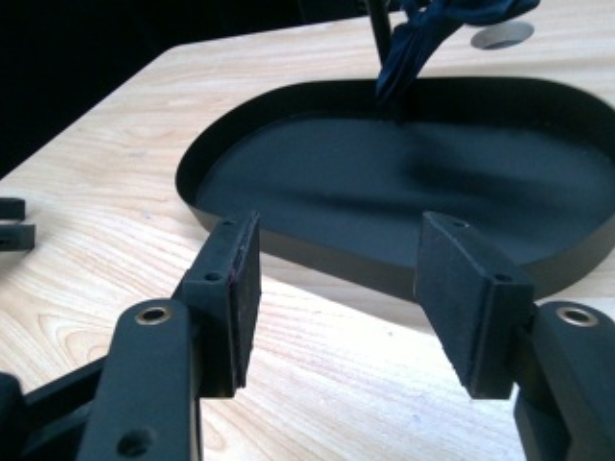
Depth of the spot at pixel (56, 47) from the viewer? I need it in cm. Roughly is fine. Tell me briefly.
In camera coordinates, the spot at pixel (56, 47) has a depth of 103cm.
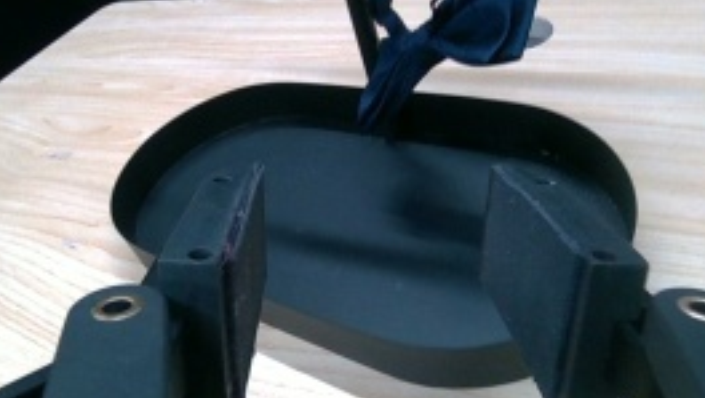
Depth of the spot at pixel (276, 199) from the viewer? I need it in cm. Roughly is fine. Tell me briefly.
In camera coordinates, the spot at pixel (276, 199) has a depth of 35cm.
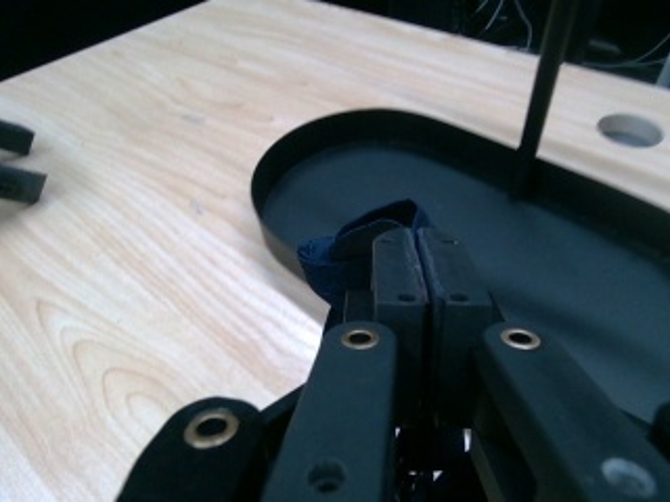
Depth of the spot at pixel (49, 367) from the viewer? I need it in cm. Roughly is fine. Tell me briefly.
In camera coordinates, the spot at pixel (49, 367) has a depth of 25cm.
